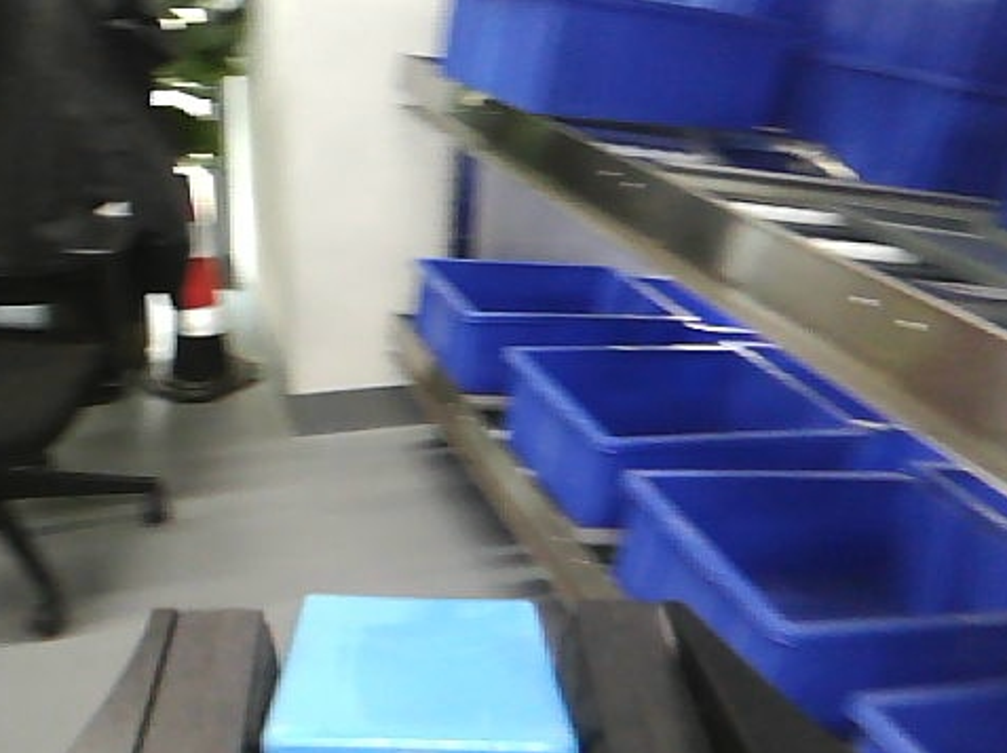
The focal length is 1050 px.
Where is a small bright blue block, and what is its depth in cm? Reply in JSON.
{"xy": [448, 678], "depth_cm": 10.9}
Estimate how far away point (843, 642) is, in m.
1.010
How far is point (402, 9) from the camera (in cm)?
204.1
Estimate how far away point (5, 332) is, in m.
1.997
